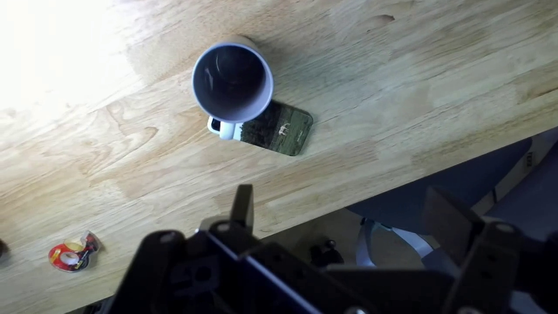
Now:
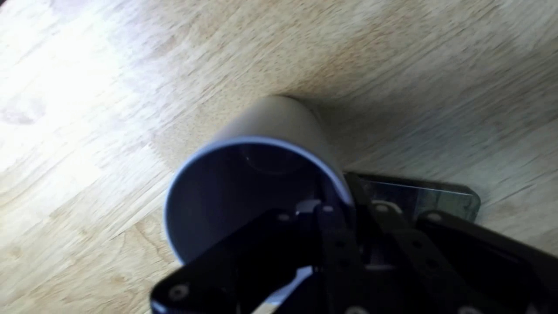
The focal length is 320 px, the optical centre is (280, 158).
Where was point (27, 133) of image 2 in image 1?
[38, 30]
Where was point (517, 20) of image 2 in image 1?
[336, 24]
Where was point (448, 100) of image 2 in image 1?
[301, 60]
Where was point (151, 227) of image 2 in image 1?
[117, 109]
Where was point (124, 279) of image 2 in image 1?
[92, 143]
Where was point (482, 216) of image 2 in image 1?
[314, 129]
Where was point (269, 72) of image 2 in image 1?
[206, 24]
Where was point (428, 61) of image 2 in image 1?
[293, 36]
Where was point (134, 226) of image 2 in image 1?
[105, 106]
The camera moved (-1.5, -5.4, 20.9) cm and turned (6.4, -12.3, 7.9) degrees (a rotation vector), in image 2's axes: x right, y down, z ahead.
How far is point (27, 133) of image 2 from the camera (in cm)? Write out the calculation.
Same point in image 1: (38, 30)
Lens distortion: small
With the camera's turn undone = (38, 30) rotated by (-6.4, 12.3, -7.9) degrees = (127, 107)
Parallax in x = 127 - 27 = 100 px
Pixels from centre = 127 - 280 = -153 px
Depth = (focal length * move right - pixels from centre * move ahead) / parallax = (320 * (-1.5) - (-153) * 20.9) / 100 = (-480 - (-3197.7)) / 100 = 2717.7 / 100 = 27.2 cm
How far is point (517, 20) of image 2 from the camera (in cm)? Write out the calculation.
Same point in image 1: (336, 24)
Lens distortion: small
With the camera's turn undone = (336, 24) rotated by (-6.4, 12.3, -7.9) degrees = (389, 47)
Parallax in x = 389 - 517 = -128 px
Pixels from centre = 389 - 280 = 109 px
Depth = (focal length * move right - pixels from centre * move ahead) / parallax = (320 * (-1.5) - 109 * 20.9) / (-128) = (-480 - 2278.1) / (-128) = -2758.1 / (-128) = 21.5 cm
